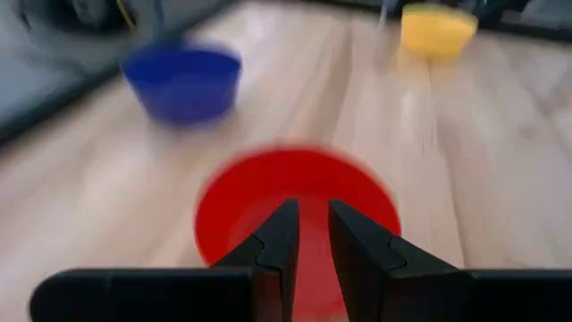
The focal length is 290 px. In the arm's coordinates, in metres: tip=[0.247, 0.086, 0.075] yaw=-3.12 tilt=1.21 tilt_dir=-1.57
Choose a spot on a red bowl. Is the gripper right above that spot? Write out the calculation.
Red bowl: at (308, 174)
Where the gripper would land: (296, 317)
Error right in the image ≈ 0.009 m
Error up in the image ≈ 0.092 m
Image right, in the arm's axes = (cos(yaw), sin(yaw)) = (cos(-3.12), sin(-3.12)) = (-1.000, -0.022)
Image up, in the arm's axes = (-sin(yaw), cos(yaw)) = (0.022, -1.000)
Move = error right × image right + error up × image up = 0.009 × (-1.000, -0.022) + 0.092 × (0.022, -1.000) = (-0.007, -0.092) m
New position = tip + move = (0.247, 0.086) + (-0.007, -0.092) = (0.240, -0.006) m
Length of the move = √((-0.007)² + (-0.092)²) = 0.092 m
Lined up (within 0.02 m)? 0.092 ≥ 0.02, so no
